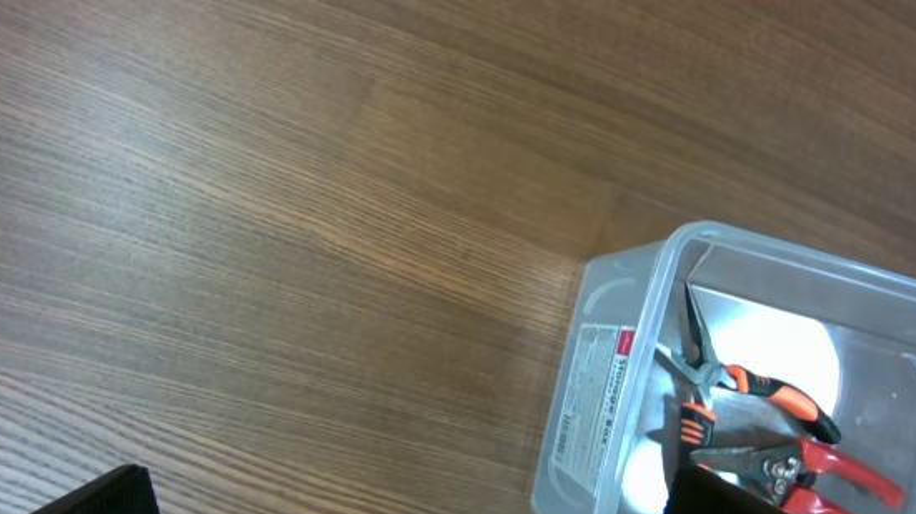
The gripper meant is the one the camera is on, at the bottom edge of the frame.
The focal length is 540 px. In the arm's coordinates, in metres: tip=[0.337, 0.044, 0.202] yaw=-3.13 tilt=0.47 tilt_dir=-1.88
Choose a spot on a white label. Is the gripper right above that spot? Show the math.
White label: pixel (598, 365)
Going straight down, the gripper lands at: (351, 356)
Error right in the picture ~ 0.122 m
Error up in the picture ~ 0.001 m
Picture right, in the arm's axes = (cos(yaw), sin(yaw)) = (cos(-3.13), sin(-3.13)) = (-1.000, -0.012)
Picture up, in the arm's axes = (-sin(yaw), cos(yaw)) = (0.012, -1.000)
Move = error right * picture right + error up * picture up = 0.122 * (-1.000, -0.012) + 0.001 * (0.012, -1.000) = (-0.122, -0.002) m
Target = tip + move = (0.337, 0.044) + (-0.122, -0.002) = (0.215, 0.042) m
Length of the move = sqrt((-0.122)**2 + (-0.002)**2) = 0.122 m
Lined up (within 0.02 m)? 0.122 >= 0.02, so no
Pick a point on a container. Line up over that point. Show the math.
Container: pixel (845, 323)
Going straight down, the gripper lands at: (351, 356)
Error right in the picture ~ 0.334 m
Error up in the picture ~ 0.020 m
Picture right, in the arm's axes = (cos(yaw), sin(yaw)) = (cos(-3.13), sin(-3.13)) = (-1.000, -0.012)
Picture up, in the arm's axes = (-sin(yaw), cos(yaw)) = (0.012, -1.000)
Move = error right * picture right + error up * picture up = 0.334 * (-1.000, -0.012) + 0.020 * (0.012, -1.000) = (-0.334, -0.024) m
Target = tip + move = (0.337, 0.044) + (-0.334, -0.024) = (0.003, 0.020) m
Length of the move = sqrt((-0.334)**2 + (-0.024)**2) = 0.335 m
Already lined up (within 0.02 m)? 0.335 >= 0.02, so no
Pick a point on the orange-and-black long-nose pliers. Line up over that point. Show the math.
Orange-and-black long-nose pliers: pixel (705, 371)
Going straight down, the gripper lands at: (351, 356)
Error right in the picture ~ 0.216 m
Error up in the picture ~ -0.010 m
Picture right, in the arm's axes = (cos(yaw), sin(yaw)) = (cos(-3.13), sin(-3.13)) = (-1.000, -0.012)
Picture up, in the arm's axes = (-sin(yaw), cos(yaw)) = (0.012, -1.000)
Move = error right * picture right + error up * picture up = 0.216 * (-1.000, -0.012) + (-0.010) * (0.012, -1.000) = (-0.216, 0.007) m
Target = tip + move = (0.337, 0.044) + (-0.216, 0.007) = (0.121, 0.051) m
Length of the move = sqrt((-0.216)**2 + 0.007**2) = 0.216 m
Already lined up (within 0.02 m)? 0.216 >= 0.02, so no
